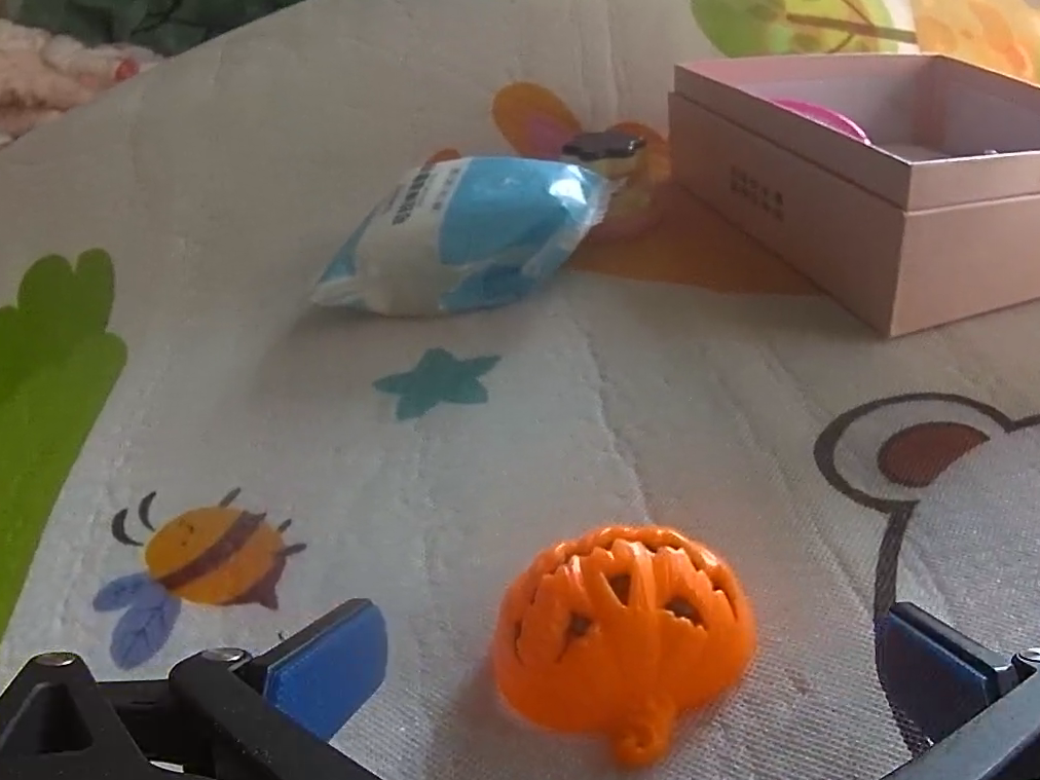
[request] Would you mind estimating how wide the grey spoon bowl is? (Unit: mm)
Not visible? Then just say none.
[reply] none
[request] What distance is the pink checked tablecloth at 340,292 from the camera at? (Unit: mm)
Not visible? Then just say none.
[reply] none
[request] Can the camera see the play mat right now?
[reply] Yep.
[request] Can the camera see the orange pumpkin toy right now?
[reply] Yep.
